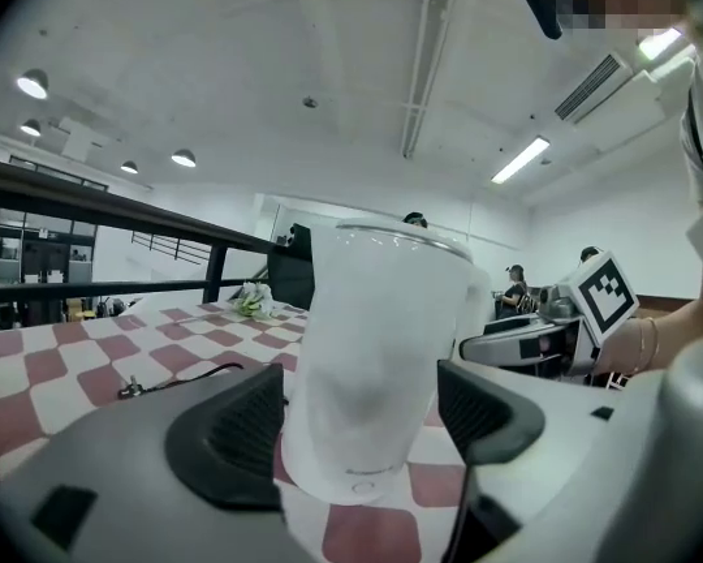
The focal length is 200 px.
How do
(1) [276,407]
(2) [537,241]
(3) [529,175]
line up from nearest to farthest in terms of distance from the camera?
(1) [276,407], (3) [529,175], (2) [537,241]

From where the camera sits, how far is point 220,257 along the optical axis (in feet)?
2.40

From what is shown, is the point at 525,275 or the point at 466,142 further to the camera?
the point at 525,275

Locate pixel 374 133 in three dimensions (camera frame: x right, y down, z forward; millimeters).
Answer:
(389, -2691, 3016)

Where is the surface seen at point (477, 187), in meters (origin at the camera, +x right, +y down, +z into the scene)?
(2.486, -1.866, 3.216)

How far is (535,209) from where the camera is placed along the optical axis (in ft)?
9.66

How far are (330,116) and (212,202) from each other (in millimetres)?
3237

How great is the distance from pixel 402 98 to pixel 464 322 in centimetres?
328.1

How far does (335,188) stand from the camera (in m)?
3.48

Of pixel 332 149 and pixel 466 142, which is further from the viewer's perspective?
pixel 332 149

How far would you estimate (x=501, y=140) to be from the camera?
206.0 centimetres

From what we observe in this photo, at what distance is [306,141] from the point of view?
11.215 feet

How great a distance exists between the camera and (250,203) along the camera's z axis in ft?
12.38

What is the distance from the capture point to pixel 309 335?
15.1 centimetres

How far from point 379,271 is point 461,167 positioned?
4.33 metres

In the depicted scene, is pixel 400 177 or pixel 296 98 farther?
pixel 400 177

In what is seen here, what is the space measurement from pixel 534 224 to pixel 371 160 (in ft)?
11.71

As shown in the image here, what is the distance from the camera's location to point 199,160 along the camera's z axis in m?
3.62

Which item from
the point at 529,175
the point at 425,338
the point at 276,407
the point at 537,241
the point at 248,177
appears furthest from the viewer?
the point at 248,177

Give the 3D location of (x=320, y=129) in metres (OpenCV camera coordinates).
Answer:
(-0.654, -3.051, 3.321)

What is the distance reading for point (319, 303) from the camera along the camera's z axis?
147 millimetres

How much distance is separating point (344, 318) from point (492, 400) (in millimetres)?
97

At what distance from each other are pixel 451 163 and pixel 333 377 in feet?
14.20
